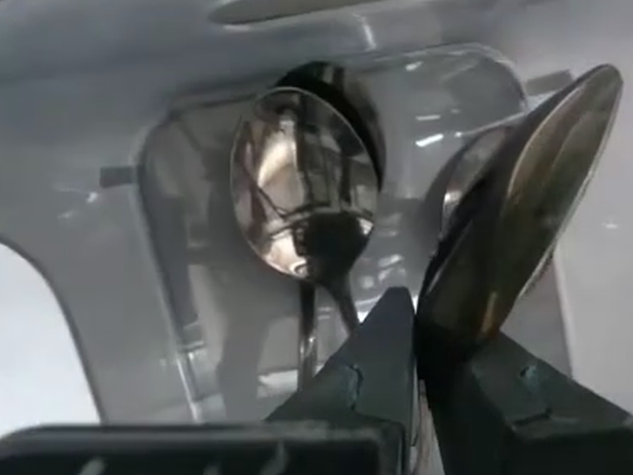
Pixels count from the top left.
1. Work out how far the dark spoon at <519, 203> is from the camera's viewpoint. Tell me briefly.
The camera sees the dark spoon at <519, 203> at a depth of 7.5 cm.
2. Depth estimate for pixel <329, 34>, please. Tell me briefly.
The camera sees pixel <329, 34> at a depth of 14.6 cm.
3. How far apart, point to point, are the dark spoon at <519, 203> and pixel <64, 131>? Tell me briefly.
From the dark spoon at <519, 203> to pixel <64, 131> it is 11.7 cm.
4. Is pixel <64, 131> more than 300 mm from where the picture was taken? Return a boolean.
false
